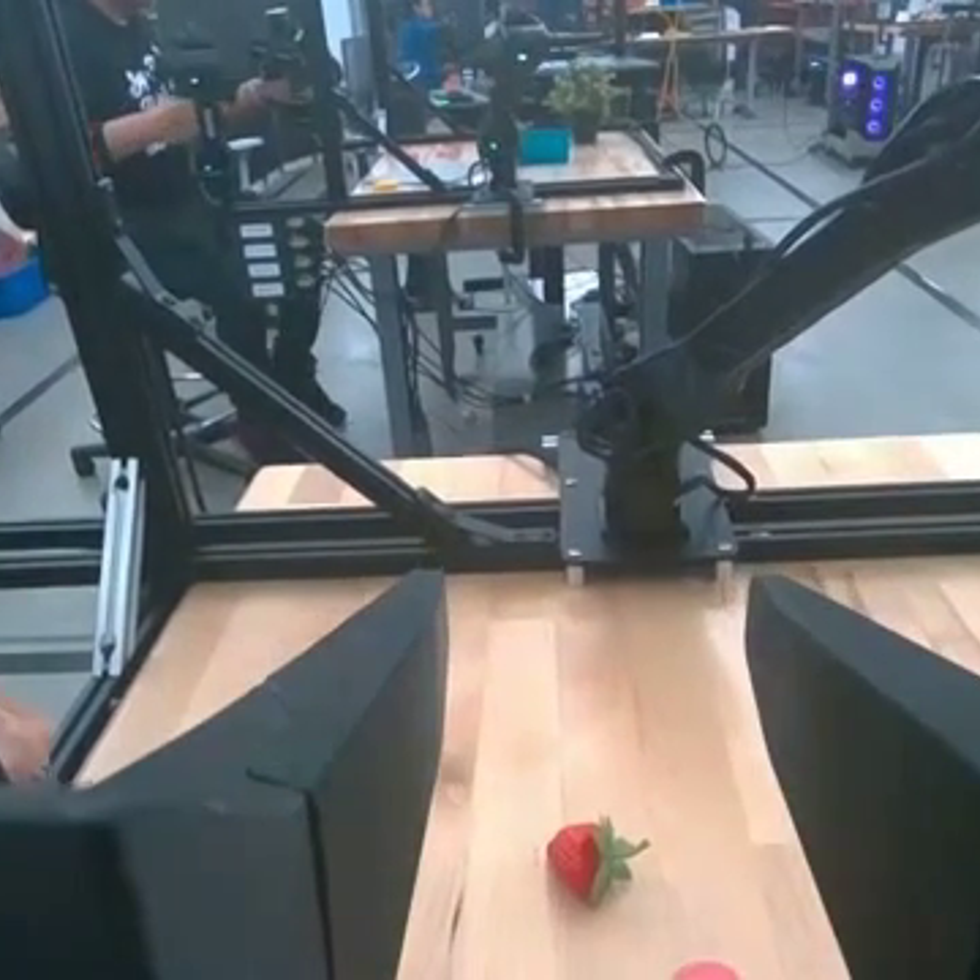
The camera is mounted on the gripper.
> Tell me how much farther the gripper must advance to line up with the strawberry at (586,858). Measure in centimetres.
About 23 centimeters
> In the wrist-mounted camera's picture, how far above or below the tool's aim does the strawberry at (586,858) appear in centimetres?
Down: 25 centimeters
